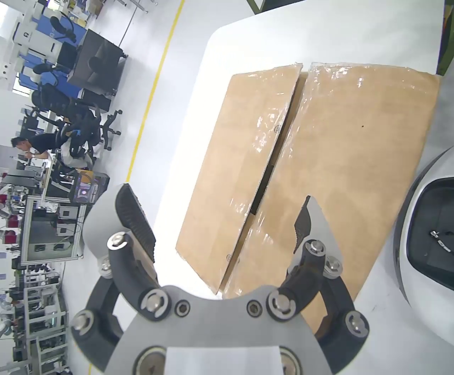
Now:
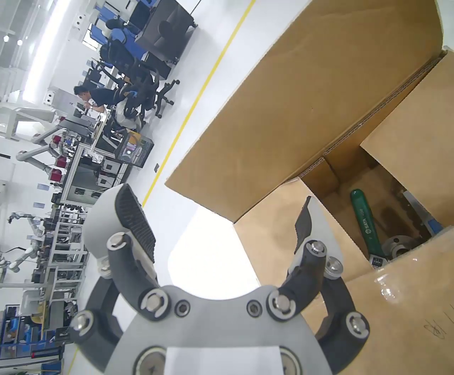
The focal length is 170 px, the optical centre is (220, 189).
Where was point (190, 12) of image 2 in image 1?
[118, 44]
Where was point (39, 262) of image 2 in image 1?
[16, 337]
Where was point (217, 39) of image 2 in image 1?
[149, 66]
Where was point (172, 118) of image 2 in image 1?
[121, 147]
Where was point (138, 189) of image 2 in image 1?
hidden
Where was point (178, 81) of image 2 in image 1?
[120, 111]
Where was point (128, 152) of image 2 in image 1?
[83, 192]
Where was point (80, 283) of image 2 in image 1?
[67, 347]
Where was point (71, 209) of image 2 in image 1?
[36, 271]
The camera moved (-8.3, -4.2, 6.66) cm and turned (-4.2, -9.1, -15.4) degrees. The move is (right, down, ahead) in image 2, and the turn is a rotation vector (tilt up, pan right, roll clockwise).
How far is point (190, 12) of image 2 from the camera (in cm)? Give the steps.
In image 1: (118, 44)
Lens distortion: too large to triangulate
Estimated depth ≈ 303.8 cm
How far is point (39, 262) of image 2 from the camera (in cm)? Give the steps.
In image 1: (16, 337)
Lens distortion: too large to triangulate
Estimated depth ≈ 348.7 cm
